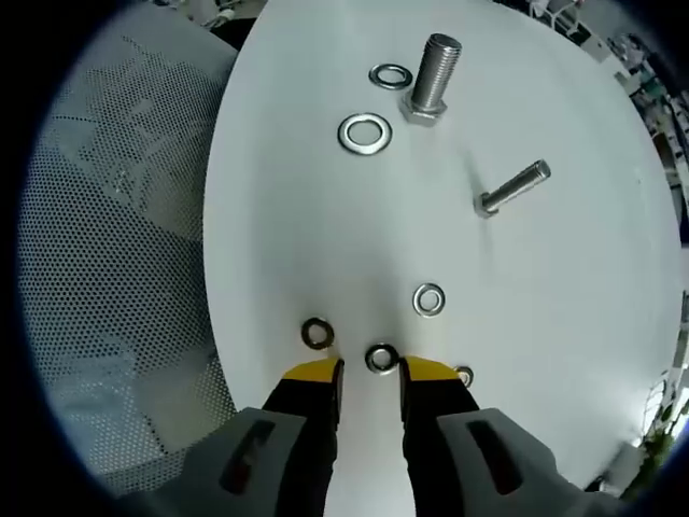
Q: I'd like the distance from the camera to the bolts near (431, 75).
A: 3.7 inches.
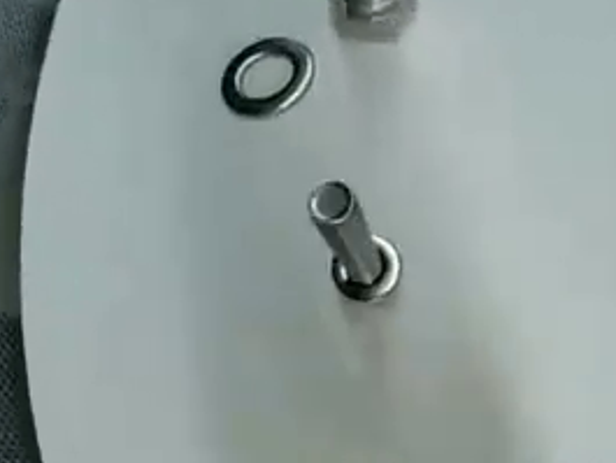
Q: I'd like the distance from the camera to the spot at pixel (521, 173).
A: 5.8 inches.
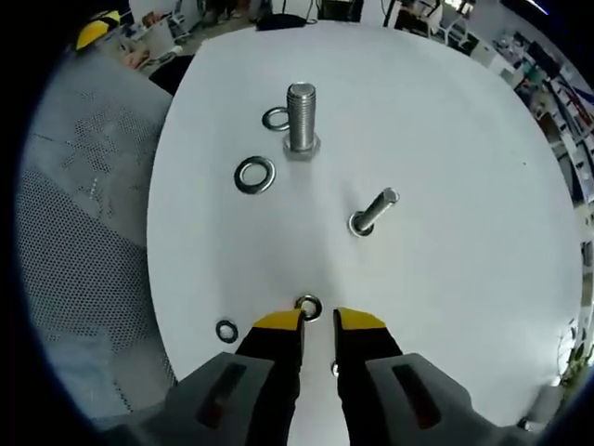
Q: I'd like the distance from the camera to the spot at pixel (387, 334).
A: 2.9 inches.
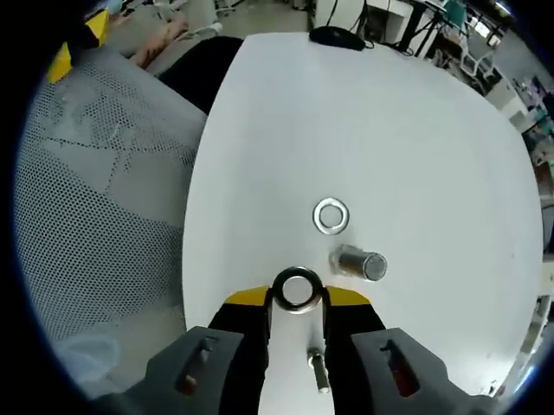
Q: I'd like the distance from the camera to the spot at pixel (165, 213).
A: 7.3 inches.
